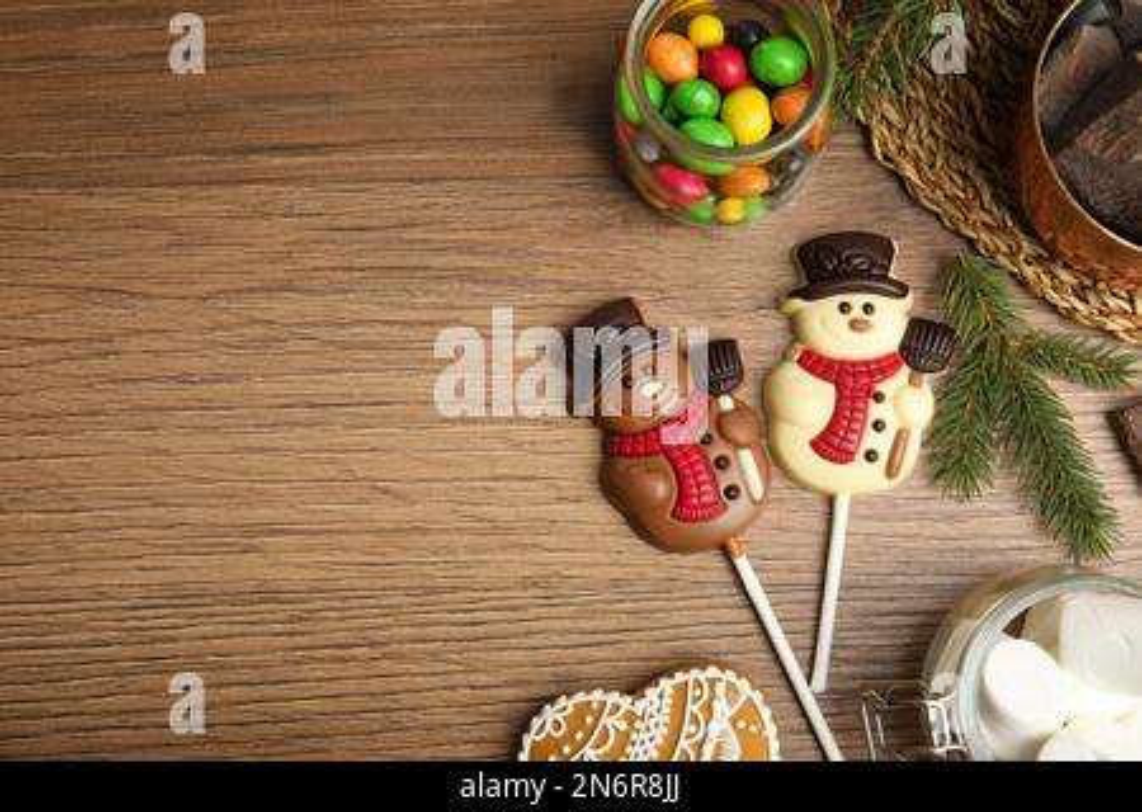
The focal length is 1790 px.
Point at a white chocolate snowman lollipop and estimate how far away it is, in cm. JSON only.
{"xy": [851, 389], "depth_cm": 54.4}
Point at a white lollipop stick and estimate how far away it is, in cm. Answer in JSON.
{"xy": [782, 650], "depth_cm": 54.2}
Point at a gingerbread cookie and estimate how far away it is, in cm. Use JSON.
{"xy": [658, 721], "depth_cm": 53.2}
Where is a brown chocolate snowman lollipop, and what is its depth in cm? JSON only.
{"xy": [678, 452], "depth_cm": 54.3}
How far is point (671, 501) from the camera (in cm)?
53.9
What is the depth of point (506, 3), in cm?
57.8
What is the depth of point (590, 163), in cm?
57.0
